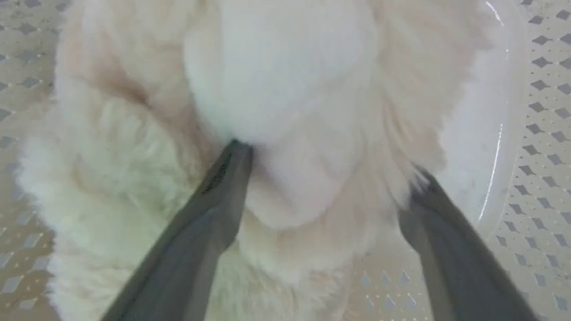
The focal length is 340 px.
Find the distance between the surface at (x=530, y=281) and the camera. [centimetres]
It's roughly 17.5 centimetres from the lens.
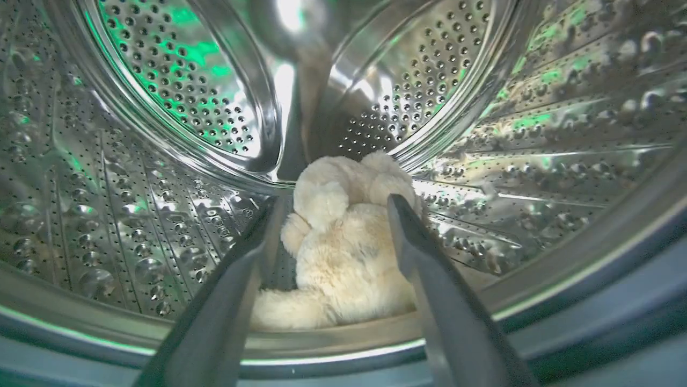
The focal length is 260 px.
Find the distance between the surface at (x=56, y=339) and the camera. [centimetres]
It's roughly 11.9 centimetres from the lens.
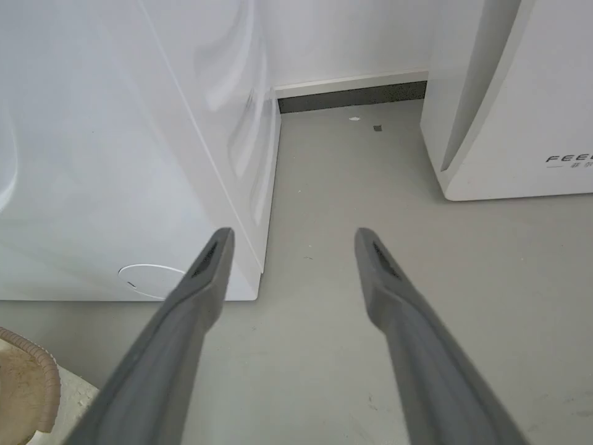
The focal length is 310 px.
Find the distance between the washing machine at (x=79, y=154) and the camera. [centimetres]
It's roughly 22.1 centimetres from the lens.
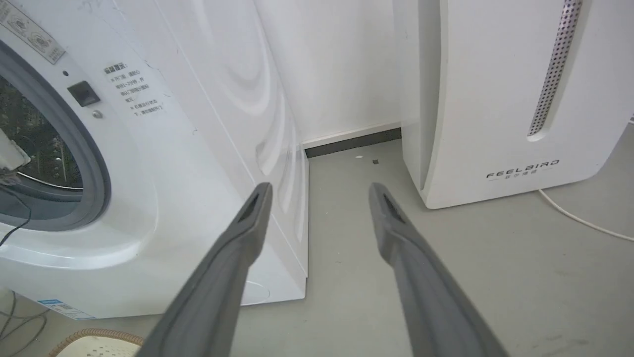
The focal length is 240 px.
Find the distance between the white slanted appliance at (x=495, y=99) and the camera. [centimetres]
It's roughly 37.9 centimetres from the lens.
